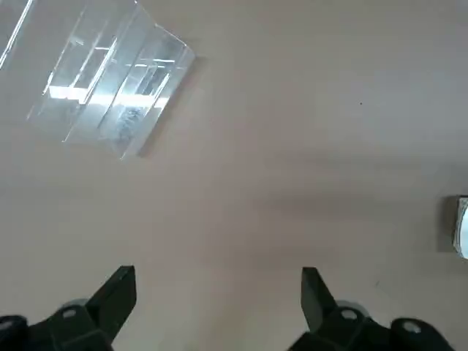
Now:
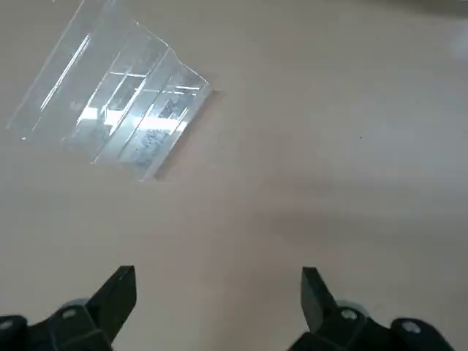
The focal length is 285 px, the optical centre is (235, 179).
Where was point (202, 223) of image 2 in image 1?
[191, 202]
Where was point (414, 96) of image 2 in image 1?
[421, 54]
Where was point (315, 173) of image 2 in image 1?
[311, 144]
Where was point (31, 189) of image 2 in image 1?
[7, 173]
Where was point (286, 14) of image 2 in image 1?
out of view
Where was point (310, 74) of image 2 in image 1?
[303, 33]
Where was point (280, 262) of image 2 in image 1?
[275, 240]
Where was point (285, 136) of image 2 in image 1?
[277, 104]
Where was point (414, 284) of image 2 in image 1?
[417, 258]
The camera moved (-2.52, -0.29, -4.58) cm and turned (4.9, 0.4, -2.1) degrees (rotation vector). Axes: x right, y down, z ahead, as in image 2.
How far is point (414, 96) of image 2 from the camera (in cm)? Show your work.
In image 1: (421, 54)
Lens distortion: small
With the camera's turn undone = (421, 54) rotated by (-4.9, -0.4, 2.1) degrees = (416, 89)
Parallax in y = 89 - 96 = -7 px, too small to triangulate
Depth ≈ 61.1 cm
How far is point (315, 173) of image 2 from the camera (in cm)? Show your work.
In image 1: (311, 144)
Lens distortion: small
With the camera's turn undone = (311, 144) rotated by (-4.9, -0.4, 2.1) degrees = (309, 171)
Parallax in x = 309 - 315 = -6 px, too small to triangulate
Depth ≈ 62.9 cm
